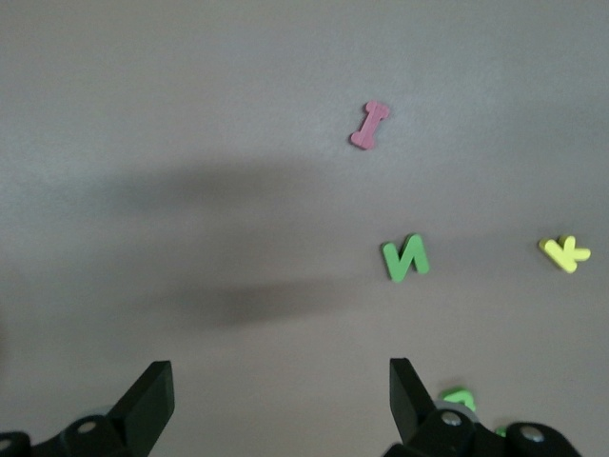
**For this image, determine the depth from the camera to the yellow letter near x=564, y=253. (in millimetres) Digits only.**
278

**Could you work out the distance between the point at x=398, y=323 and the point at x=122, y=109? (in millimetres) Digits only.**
261

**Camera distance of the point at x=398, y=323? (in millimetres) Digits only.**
295

